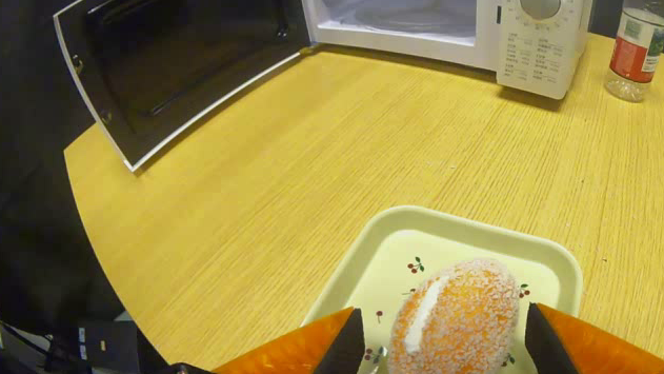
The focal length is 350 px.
The round wooden table @ [419, 148] to the small pale plate @ [445, 253], how far, in cm?
The direct distance between the round wooden table @ [419, 148] and the small pale plate @ [445, 253] works out to 12.2 cm.
The sugared bun @ [449, 337] to the plastic bottle @ [637, 40], how far, in cm?
The direct distance between the sugared bun @ [449, 337] and the plastic bottle @ [637, 40] works out to 38.3 cm.
The point at [514, 131] to the point at [322, 7], how far, in cm?
The direct distance between the point at [514, 131] and the point at [322, 7] works out to 36.2 cm.
The point at [338, 308] to the point at [378, 151], how far, in cm?
The direct distance between the point at [338, 308] and the point at [378, 151] works out to 16.3 cm.
The point at [228, 35] to the point at [161, 231], how far, in cm?
The direct distance between the point at [228, 35] and the point at [161, 231] works out to 28.4 cm.
6.1 cm: is the sugared bun @ [449, 337] farther than that from the camera?
yes
What's farther from the viewpoint: the small pale plate @ [445, 253] or the round wooden table @ [419, 148]?
Comparing the small pale plate @ [445, 253] with the round wooden table @ [419, 148], the object at greater depth is the round wooden table.
